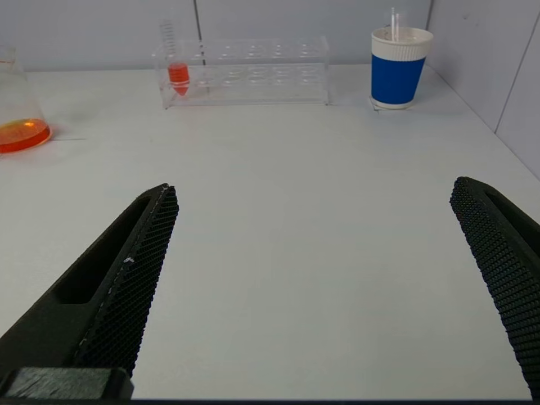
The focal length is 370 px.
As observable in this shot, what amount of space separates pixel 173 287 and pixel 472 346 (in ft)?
0.68

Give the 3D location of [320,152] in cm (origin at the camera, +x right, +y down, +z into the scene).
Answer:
(5.8, -5.8, 41.9)

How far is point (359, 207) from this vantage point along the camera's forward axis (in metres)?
0.34

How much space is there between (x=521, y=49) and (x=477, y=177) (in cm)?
15.2

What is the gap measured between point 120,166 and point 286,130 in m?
0.20

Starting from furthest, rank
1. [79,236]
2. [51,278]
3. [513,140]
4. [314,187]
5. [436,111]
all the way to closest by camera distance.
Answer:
1. [436,111]
2. [513,140]
3. [314,187]
4. [79,236]
5. [51,278]

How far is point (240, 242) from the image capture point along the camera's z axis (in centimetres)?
31.0

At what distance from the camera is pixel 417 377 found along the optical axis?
8.30 inches

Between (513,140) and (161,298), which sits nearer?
(161,298)

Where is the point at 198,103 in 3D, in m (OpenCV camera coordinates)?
(-0.103, -0.144, 0.538)

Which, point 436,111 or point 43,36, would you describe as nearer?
point 436,111

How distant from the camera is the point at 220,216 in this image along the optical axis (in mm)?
338

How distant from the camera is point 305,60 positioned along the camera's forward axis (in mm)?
667

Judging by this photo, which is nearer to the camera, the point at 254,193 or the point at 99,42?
the point at 254,193

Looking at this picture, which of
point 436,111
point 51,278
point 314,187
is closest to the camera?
point 51,278

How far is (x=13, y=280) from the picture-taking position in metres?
0.29

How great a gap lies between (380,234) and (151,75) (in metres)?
0.51

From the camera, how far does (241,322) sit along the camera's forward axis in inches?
9.78

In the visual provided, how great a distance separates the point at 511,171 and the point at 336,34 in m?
0.40

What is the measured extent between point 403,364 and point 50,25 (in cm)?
74.4

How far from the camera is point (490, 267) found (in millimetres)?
98

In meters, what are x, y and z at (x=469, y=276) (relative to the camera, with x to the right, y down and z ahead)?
(0.151, 0.056, 0.267)

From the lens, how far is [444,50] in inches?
22.70
